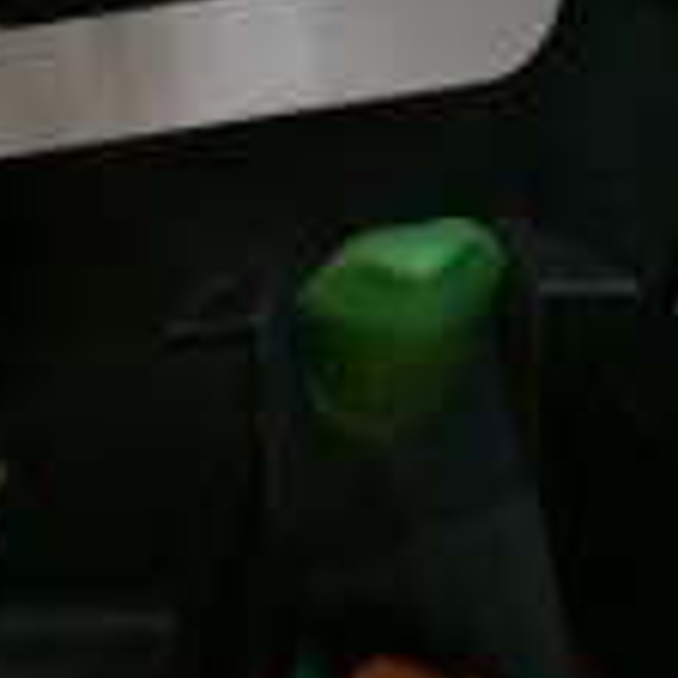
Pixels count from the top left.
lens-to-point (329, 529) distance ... 8.9 inches.
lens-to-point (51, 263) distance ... 8.9 inches.
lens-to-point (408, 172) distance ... 8.9 inches.
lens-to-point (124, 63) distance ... 7.8 inches.
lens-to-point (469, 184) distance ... 8.9 inches.
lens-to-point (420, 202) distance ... 8.8 inches.
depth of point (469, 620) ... 8.8 inches.
